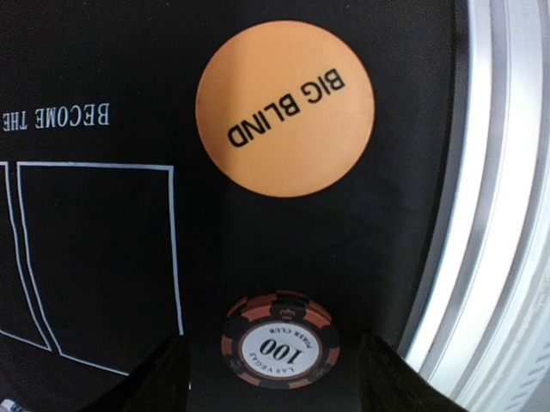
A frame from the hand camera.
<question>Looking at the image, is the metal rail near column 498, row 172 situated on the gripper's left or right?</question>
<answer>right</answer>
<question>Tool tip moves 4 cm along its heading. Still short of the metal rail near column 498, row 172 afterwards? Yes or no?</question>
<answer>No</answer>
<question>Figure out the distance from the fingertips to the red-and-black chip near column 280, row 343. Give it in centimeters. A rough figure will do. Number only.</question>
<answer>1</answer>
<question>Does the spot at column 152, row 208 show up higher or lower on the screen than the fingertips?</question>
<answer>Higher</answer>
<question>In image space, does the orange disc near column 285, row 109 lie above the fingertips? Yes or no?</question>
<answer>Yes</answer>
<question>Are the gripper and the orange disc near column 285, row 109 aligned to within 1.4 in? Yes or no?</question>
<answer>No</answer>
